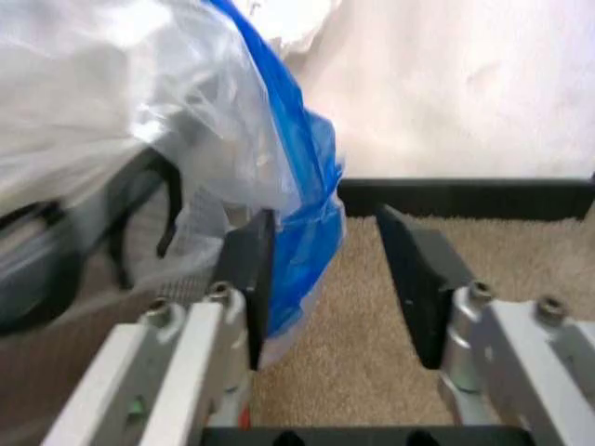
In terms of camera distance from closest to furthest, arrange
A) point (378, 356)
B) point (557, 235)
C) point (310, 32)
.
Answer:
point (310, 32) < point (378, 356) < point (557, 235)

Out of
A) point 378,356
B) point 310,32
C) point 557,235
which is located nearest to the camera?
point 310,32

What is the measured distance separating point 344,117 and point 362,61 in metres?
0.06

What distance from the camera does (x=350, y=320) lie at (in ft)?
1.18

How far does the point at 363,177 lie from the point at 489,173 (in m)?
0.17

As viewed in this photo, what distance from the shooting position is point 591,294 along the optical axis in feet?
1.17

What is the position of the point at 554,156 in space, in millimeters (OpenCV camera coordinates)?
(332, -68, 380)

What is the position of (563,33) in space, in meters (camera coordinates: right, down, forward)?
(0.280, -0.151, 0.310)

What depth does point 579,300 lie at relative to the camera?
35.3 centimetres

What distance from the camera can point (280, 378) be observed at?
0.32m

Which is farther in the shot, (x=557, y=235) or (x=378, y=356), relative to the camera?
(x=557, y=235)

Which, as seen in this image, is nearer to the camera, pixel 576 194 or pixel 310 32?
pixel 310 32

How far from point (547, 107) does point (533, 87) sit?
0.094 ft

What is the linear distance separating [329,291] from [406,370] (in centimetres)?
11.2

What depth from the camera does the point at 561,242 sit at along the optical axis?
404 mm

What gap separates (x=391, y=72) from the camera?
34.8 cm

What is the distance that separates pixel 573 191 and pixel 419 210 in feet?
0.64

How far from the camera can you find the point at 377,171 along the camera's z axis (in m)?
0.42

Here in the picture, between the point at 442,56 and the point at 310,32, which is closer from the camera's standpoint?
the point at 310,32

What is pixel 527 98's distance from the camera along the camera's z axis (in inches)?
13.61

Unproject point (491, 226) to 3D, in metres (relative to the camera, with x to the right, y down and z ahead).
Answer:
(0.280, -0.001, 0.425)

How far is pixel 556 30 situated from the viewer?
309 millimetres

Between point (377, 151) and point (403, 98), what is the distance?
61mm
